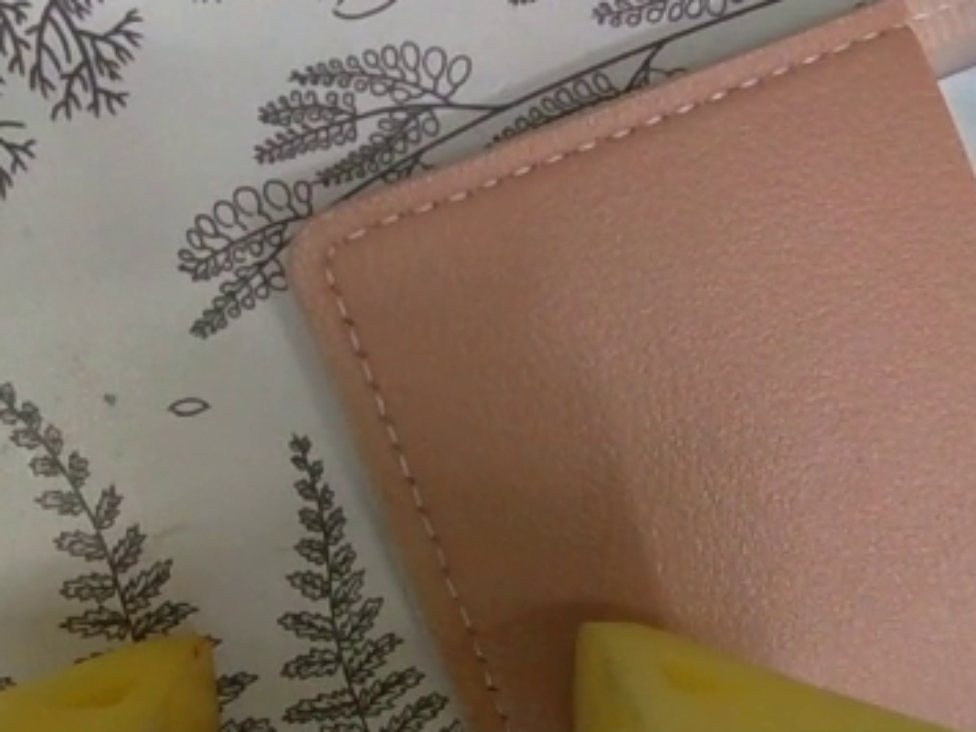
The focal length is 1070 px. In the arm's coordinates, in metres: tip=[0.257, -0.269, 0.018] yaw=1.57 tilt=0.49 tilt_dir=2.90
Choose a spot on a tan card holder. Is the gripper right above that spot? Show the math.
Tan card holder: pixel (681, 360)
Going straight down, the gripper lands at: (392, 671)
Offset right in the image: about 0.026 m
Offset up in the image: about 0.028 m
Image right, in the arm's axes = (cos(yaw), sin(yaw)) = (cos(1.57), sin(1.57)) = (0.001, 1.000)
Image up, in the arm's axes = (-sin(yaw), cos(yaw)) = (-1.000, 0.001)
Move = offset right * image right + offset up * image up = 0.026 * (0.001, 1.000) + 0.028 * (-1.000, 0.001) = (-0.028, 0.026) m
Target = tip + move = (0.257, -0.269) + (-0.028, 0.026) = (0.229, -0.243) m
Distance to move = sqrt((-0.028)^2 + 0.026^2) = 0.038 m
Lined up (within 0.02 m)? 0.038 >= 0.02, so no
